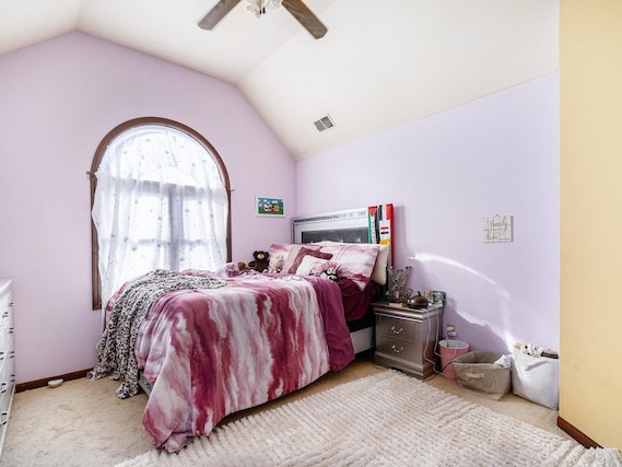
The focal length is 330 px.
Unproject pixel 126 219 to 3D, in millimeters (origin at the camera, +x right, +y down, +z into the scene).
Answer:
(-1765, -135, 3117)

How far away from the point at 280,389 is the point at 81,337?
194 cm

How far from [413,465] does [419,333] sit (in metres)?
1.15

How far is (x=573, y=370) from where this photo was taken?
5.63 feet

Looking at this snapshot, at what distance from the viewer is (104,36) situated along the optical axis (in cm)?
304

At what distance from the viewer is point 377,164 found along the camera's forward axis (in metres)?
3.44

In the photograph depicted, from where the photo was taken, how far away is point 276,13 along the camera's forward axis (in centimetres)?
275

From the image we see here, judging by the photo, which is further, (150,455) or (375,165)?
(375,165)

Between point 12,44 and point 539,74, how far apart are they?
3947 millimetres

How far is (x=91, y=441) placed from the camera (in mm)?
1796

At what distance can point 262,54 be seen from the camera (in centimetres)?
336

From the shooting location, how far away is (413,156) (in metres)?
3.11

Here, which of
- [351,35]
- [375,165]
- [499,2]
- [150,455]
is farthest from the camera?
[375,165]

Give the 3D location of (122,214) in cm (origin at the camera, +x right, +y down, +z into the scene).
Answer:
(-179, -18, 311)

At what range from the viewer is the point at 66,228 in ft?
9.25

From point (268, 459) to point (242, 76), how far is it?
12.2ft

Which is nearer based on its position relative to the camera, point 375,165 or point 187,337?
point 187,337

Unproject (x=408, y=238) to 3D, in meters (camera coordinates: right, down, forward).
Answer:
(0.94, 0.05, 3.14)

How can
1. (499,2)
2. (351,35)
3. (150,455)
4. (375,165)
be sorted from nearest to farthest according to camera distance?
(150,455)
(499,2)
(351,35)
(375,165)

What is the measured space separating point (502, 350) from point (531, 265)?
27.6 inches

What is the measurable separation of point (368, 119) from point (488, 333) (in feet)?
7.45

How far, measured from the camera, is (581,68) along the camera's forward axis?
1.67m

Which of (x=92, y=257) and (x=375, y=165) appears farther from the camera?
(x=375, y=165)
